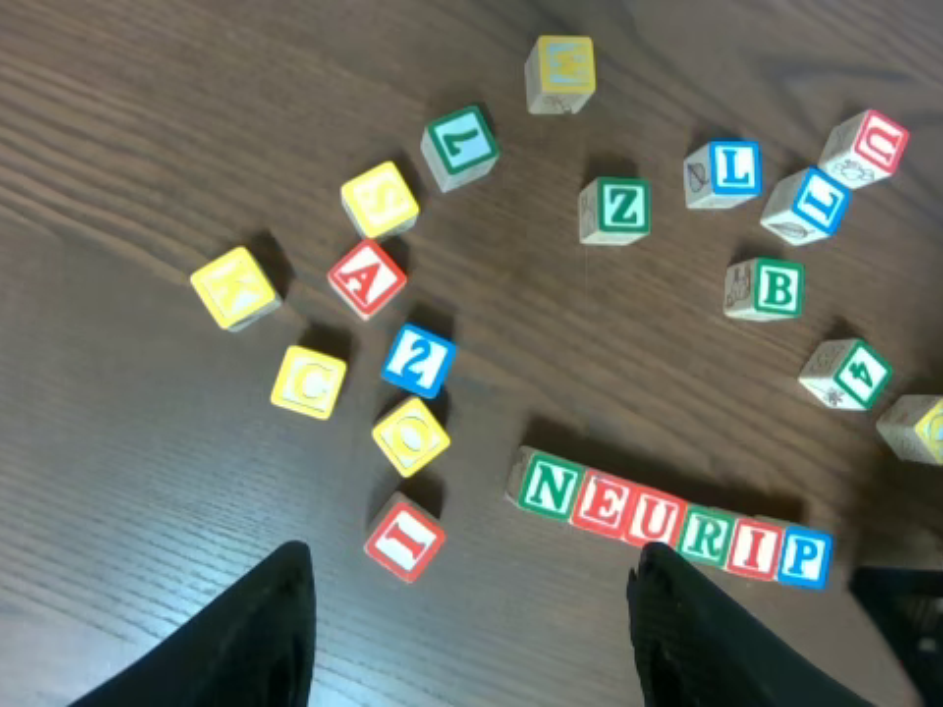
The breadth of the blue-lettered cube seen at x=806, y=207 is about 4 cm.
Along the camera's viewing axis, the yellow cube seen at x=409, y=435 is 32 cm out.
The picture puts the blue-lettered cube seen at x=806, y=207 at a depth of 36 cm.
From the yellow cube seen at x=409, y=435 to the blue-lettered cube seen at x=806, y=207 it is 26 cm.
